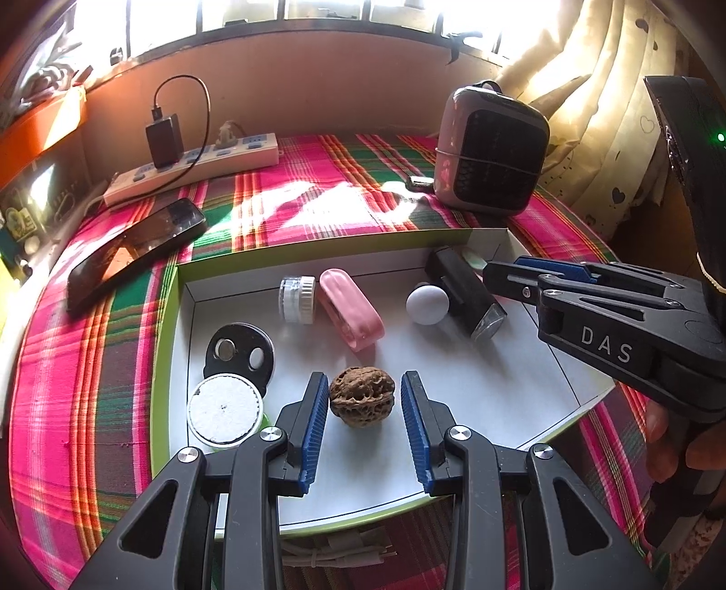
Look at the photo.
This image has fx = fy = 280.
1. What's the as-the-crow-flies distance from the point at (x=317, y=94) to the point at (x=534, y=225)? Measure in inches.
I'd say 15.7 inches.
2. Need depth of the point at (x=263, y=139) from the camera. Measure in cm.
Roughly 32.5 centimetres from the viewpoint.
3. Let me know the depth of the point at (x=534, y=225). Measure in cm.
It's 29.3 centimetres away.
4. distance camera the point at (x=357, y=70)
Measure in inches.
14.5 inches.
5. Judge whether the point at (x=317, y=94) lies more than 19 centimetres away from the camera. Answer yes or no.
yes
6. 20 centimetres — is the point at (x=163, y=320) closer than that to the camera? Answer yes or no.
yes
